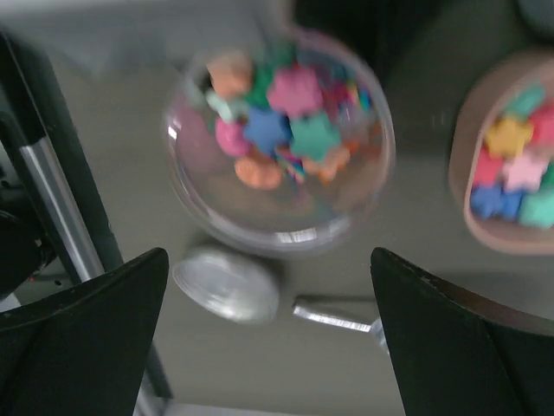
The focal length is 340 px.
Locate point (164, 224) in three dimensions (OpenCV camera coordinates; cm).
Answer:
(-8.9, 1.1, 26.8)

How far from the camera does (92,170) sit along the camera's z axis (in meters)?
0.25

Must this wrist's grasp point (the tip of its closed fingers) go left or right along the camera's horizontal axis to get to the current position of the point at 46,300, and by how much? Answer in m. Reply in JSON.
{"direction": "left", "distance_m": 0.057}

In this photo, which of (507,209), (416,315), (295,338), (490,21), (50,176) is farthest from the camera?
(295,338)

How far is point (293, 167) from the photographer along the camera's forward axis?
22.5 centimetres

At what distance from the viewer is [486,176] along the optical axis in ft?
0.66

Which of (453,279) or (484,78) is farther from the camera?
(453,279)

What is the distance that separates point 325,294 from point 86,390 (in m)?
0.22

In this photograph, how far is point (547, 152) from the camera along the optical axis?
0.19 m

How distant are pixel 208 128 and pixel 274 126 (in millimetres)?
53

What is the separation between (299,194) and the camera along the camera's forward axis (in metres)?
0.24

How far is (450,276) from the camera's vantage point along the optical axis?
0.26 m

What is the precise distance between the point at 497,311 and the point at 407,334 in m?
0.03

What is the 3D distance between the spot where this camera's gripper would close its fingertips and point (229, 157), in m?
0.10

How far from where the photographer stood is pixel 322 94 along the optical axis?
0.19m

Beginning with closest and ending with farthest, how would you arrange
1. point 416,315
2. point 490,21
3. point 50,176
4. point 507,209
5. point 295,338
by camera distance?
1. point 416,315
2. point 490,21
3. point 507,209
4. point 50,176
5. point 295,338

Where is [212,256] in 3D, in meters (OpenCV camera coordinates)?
(-0.053, 0.038, 0.278)

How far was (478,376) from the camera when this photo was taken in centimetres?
7.3

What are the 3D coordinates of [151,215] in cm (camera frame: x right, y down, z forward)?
(-9.8, 0.3, 26.5)

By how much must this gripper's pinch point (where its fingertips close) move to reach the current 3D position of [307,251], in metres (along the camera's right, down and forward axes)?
(0.027, 0.011, 0.113)

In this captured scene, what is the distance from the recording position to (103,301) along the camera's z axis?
0.09 m

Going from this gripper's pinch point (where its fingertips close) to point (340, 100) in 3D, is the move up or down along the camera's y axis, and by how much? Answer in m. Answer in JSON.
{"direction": "up", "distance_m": 0.082}

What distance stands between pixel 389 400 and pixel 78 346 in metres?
0.36

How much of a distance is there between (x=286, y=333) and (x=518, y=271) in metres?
0.20

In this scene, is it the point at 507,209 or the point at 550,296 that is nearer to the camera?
the point at 507,209

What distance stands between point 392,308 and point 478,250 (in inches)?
6.20
